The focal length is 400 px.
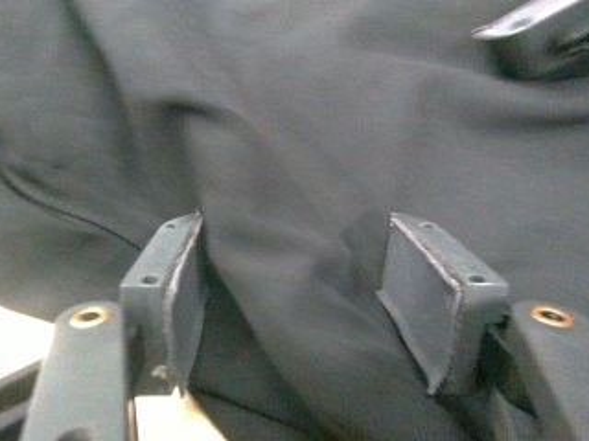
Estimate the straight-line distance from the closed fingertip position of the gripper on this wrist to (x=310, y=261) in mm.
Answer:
11

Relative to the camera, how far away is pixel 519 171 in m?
0.139

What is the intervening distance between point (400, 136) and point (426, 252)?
7.1 centimetres

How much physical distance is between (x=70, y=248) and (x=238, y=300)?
0.176 ft

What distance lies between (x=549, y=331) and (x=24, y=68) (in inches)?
7.31

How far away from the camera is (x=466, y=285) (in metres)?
0.072

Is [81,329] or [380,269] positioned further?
[380,269]

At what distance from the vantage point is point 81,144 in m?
0.130

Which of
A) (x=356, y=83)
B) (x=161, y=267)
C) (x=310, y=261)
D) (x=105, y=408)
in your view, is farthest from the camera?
(x=356, y=83)

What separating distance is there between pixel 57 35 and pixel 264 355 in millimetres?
155

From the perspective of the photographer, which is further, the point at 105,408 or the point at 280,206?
the point at 280,206

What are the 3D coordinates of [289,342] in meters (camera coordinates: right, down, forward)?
(-0.001, 0.028, 0.090)

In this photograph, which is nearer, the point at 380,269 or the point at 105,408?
the point at 105,408

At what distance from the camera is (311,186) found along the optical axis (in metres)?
0.135

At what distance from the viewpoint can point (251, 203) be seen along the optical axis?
0.374 feet

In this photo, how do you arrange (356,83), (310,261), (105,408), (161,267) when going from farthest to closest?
(356,83) → (310,261) → (161,267) → (105,408)

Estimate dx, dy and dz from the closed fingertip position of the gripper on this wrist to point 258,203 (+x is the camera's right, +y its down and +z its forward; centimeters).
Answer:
(-1.0, -1.3, 0.1)

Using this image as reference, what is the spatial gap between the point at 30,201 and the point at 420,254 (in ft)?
0.382

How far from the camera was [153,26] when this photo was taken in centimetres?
15.8

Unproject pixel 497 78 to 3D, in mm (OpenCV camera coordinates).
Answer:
(80, -56, 165)

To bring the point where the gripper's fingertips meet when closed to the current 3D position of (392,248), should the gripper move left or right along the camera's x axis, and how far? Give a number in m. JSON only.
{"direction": "right", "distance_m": 0.025}

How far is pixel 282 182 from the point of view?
125 millimetres

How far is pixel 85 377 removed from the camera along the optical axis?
0.052 meters

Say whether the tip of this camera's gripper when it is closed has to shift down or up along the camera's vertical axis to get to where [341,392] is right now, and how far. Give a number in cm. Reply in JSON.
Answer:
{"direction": "down", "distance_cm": 3.0}

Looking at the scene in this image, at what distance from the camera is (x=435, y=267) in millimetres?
82

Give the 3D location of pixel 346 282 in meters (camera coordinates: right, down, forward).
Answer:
(0.014, 0.017, 0.110)

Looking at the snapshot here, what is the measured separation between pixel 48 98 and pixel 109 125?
2.9 cm
